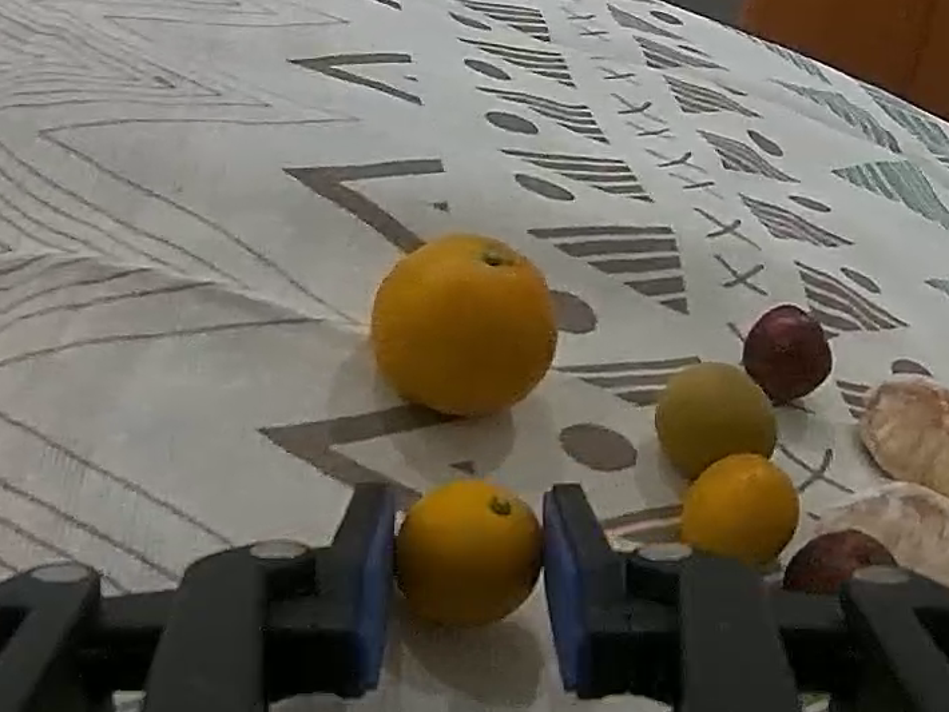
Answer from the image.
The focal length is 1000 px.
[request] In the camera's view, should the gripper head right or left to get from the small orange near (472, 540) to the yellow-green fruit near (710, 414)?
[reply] right
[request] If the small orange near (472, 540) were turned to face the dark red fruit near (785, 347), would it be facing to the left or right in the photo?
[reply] right
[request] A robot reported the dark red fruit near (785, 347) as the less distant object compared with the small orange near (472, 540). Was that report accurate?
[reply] no
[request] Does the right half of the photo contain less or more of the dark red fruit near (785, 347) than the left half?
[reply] more
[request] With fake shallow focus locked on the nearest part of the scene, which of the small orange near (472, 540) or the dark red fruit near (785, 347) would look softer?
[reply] the dark red fruit
